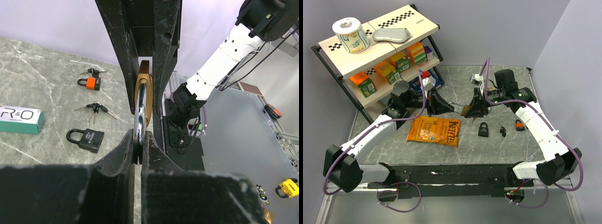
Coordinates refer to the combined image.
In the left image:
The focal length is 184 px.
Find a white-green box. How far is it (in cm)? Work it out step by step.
Location: (18, 118)
Edge pixels: (20, 133), (22, 107)
Apparent size = √((22 − 20)² + (133 − 107)²) = 26 px
True size ≈ 6.1 cm
Depth = focal length × true size / apparent size = 184 × 6.1 / 26 = 43.2 cm
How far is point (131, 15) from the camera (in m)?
0.170
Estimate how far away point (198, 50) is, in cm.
74.2
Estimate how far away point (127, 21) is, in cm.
17.0
